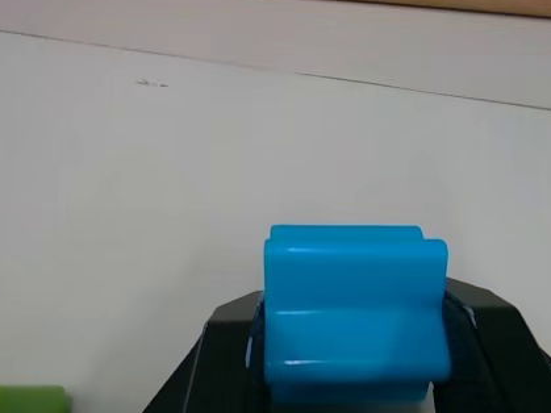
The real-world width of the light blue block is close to 2.9 cm.
